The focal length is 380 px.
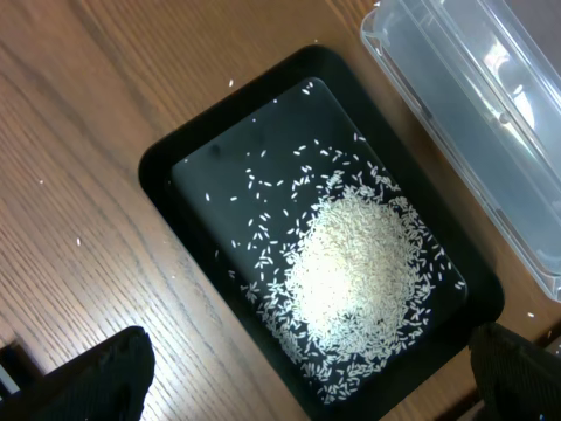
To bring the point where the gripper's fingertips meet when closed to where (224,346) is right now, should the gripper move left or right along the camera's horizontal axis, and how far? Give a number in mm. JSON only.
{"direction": "left", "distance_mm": 52}

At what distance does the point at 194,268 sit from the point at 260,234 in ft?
0.200

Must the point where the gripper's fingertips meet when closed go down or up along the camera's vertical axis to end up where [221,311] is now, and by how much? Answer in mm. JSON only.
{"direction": "down", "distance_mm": 51}

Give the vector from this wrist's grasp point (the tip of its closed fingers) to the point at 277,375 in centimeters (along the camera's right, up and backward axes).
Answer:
(-0.9, -10.5, -22.5)

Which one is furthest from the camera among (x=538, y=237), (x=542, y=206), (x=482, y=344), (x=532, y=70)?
(x=532, y=70)

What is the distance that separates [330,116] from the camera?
0.336m

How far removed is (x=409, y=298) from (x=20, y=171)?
343mm

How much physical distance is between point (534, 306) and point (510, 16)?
0.915ft

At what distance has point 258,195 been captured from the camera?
1.077 ft

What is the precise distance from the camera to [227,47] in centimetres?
33.5

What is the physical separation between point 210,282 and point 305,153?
135 millimetres

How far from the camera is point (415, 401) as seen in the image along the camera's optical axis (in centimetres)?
32.4

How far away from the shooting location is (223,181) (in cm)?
32.8

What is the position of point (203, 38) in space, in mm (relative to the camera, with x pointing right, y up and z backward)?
(-66, 150, -335)

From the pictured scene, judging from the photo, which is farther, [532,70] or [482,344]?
[532,70]

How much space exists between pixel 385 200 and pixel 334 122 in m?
0.083

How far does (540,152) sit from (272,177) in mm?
202

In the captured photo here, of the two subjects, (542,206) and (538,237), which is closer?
(542,206)

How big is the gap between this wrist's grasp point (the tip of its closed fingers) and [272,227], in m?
0.233

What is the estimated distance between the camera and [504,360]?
0.077 meters

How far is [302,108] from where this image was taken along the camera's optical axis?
0.335 m

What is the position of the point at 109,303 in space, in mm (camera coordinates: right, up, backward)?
(-138, -76, -318)

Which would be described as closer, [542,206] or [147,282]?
[542,206]

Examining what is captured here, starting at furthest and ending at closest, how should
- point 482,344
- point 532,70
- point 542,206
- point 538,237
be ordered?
point 532,70 → point 538,237 → point 542,206 → point 482,344

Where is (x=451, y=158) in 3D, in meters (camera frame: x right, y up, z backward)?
(0.158, 0.048, -0.338)

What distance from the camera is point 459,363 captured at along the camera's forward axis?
1.077 ft

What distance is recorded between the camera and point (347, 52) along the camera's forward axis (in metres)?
0.341
